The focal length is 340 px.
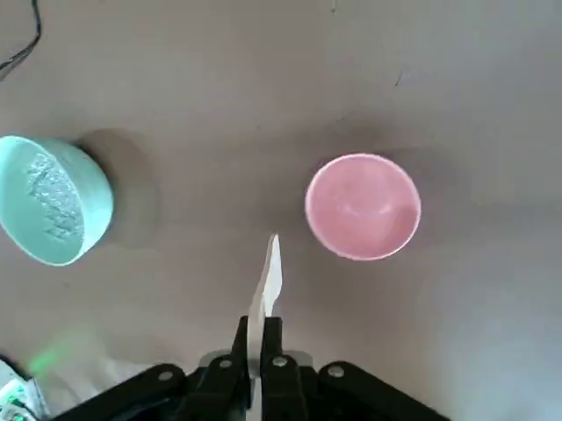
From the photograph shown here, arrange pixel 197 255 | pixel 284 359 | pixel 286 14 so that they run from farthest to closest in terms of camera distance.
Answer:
1. pixel 197 255
2. pixel 286 14
3. pixel 284 359

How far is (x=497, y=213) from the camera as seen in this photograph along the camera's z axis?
368 millimetres

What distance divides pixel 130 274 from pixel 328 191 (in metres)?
0.420

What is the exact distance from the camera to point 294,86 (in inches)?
15.61

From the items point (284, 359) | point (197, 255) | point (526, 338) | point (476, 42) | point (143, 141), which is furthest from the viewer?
point (197, 255)

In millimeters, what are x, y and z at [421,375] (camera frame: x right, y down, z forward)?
(195, 230, 473)

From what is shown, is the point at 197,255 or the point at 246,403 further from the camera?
the point at 197,255

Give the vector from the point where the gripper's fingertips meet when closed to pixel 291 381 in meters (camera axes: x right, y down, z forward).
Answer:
(0.011, -0.006, -0.058)

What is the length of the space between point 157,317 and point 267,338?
0.571 metres

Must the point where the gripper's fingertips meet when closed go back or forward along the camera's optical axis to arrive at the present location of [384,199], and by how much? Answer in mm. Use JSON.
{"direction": "forward", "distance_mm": 239}

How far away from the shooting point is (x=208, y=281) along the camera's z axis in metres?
0.553

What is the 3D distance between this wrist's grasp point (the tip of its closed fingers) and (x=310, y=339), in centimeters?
39.5

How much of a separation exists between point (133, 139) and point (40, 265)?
0.411 m

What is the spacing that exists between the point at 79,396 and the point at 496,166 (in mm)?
1027

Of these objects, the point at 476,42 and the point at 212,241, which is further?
the point at 212,241

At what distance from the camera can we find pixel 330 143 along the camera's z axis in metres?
0.405

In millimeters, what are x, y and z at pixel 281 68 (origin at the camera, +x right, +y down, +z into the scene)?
(-1, -167, 395)

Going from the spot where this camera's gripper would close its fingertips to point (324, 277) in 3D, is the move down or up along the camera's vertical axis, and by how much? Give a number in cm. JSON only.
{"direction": "down", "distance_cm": 3.7}

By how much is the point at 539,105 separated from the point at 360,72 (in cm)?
17.4

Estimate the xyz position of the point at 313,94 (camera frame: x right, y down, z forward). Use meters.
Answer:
(0.036, -0.136, 0.392)

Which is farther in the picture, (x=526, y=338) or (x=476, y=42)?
(x=526, y=338)

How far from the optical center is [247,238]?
496 mm

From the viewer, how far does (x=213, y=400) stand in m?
0.086

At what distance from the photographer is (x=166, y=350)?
65.7 cm

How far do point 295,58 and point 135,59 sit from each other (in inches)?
9.01

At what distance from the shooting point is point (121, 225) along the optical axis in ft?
1.903

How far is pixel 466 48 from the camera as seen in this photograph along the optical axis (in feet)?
1.072
